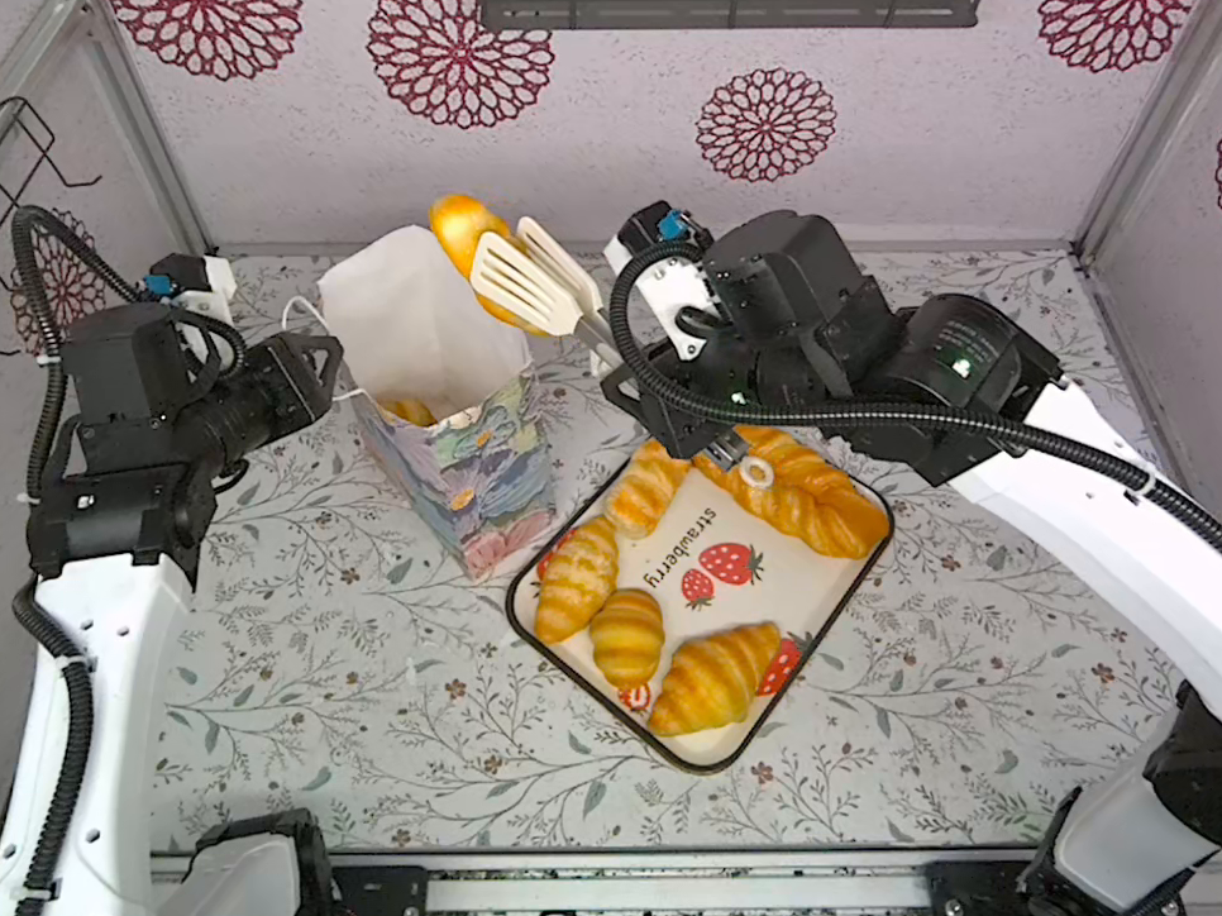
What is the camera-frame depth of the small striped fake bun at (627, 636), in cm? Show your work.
Edge pixels: (627, 586), (627, 686)
Real size ≈ 8.9 cm
Size in pixels = 686 − 586 = 100 px
Focal length ≈ 940 px
Depth = focal length × real size / size in pixels = 940 × 8.9 / 100 = 83.7 cm
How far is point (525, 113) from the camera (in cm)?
113.2
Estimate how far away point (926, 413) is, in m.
0.435
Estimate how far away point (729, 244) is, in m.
0.487
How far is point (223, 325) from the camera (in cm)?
63.7
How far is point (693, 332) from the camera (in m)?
0.541
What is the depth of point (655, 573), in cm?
94.8
